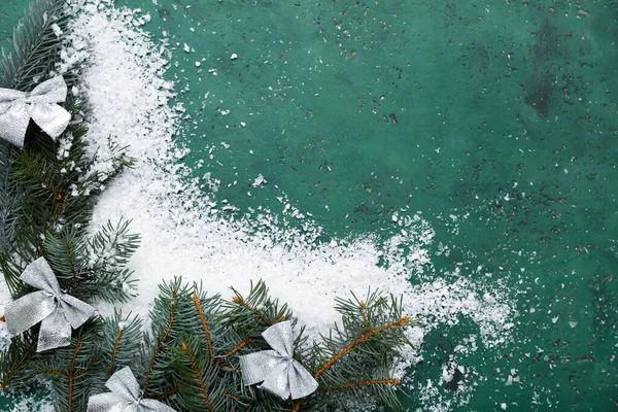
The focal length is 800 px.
the fir branch at column 359, row 342 distance to camera:
23.2 inches
distance the bow knot at column 46, row 308 to the fir branch at column 359, row 342:
9.1 inches
the ribbon tail at column 28, row 311 camera range:
23.0 inches
